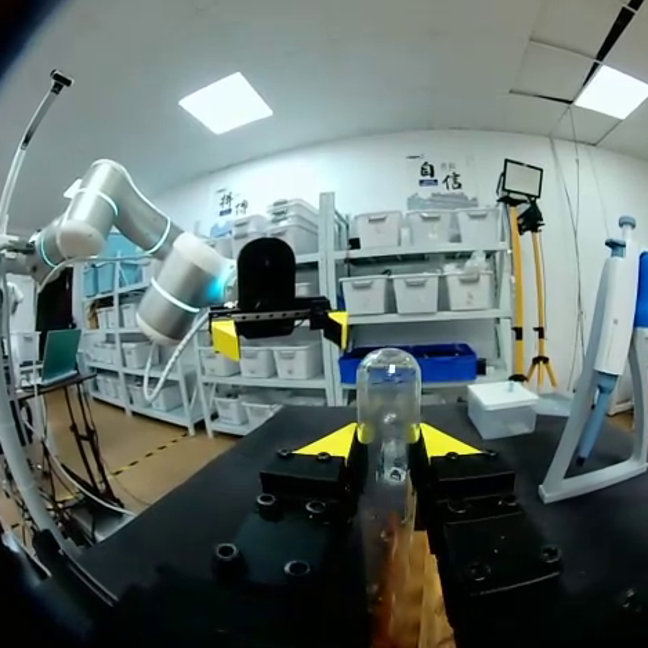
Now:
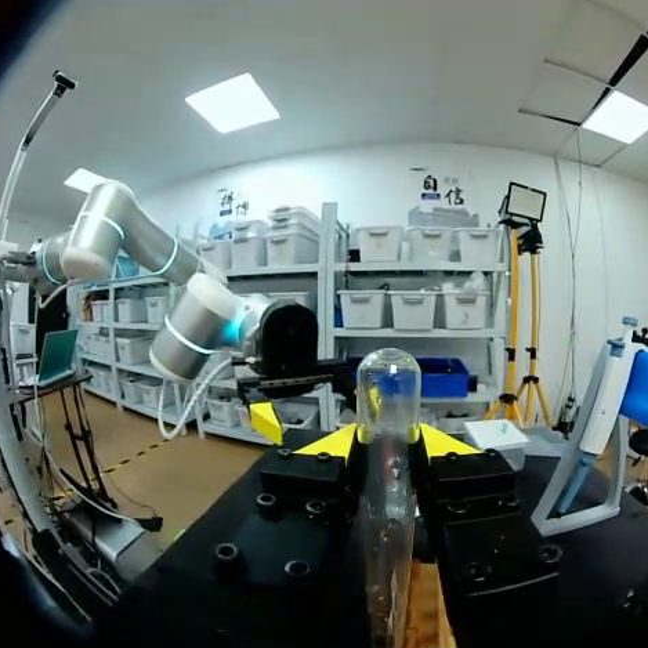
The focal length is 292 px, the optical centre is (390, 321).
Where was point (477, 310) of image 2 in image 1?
[481, 289]
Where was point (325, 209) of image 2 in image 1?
[323, 199]
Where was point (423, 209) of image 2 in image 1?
[421, 195]
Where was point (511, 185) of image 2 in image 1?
[507, 162]
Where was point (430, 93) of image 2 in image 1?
[420, 80]
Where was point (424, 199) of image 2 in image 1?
[422, 186]
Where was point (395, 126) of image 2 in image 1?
[388, 116]
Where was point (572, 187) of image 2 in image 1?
[569, 165]
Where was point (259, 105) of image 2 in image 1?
[251, 104]
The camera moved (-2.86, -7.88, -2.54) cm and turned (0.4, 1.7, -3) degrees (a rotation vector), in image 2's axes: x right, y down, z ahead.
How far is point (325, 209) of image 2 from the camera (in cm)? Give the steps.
Match in image 1: (323, 199)
Lens distortion: too large to triangulate
Estimated depth ≈ 182.0 cm
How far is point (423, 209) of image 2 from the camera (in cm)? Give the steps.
Match in image 1: (421, 195)
Lens distortion: too large to triangulate
Estimated depth ≈ 231.3 cm
